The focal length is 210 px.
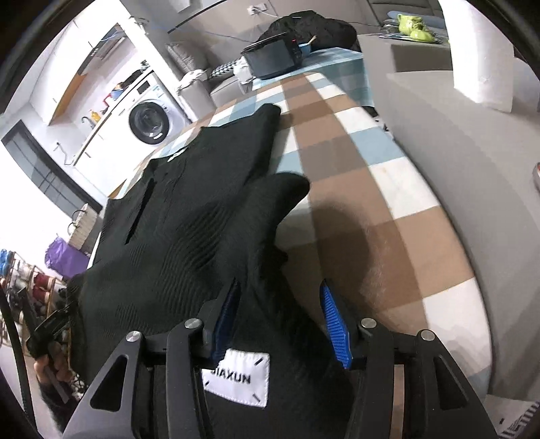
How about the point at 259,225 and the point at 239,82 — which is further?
the point at 239,82

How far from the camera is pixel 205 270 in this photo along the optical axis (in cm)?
16.2

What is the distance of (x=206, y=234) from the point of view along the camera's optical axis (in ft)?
0.572

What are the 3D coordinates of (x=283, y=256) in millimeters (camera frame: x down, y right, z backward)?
(18, 5, -159)

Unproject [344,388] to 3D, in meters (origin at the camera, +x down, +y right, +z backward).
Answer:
(0.090, 0.039, -0.090)

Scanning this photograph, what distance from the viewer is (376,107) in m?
0.749

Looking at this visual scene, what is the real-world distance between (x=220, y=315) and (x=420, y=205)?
157 mm

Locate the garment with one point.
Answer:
(189, 216)

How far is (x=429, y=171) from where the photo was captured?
17.8 cm

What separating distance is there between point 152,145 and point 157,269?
242.4cm

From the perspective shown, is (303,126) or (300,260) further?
(303,126)

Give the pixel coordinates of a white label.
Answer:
[236, 377]

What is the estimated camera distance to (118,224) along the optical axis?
1.116 ft

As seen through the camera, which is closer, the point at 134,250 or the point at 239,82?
the point at 134,250

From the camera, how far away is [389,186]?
154mm

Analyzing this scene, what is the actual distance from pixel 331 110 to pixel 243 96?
354mm

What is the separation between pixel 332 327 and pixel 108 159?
3.076 meters

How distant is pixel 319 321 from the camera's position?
4.90 inches

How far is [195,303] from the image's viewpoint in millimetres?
150
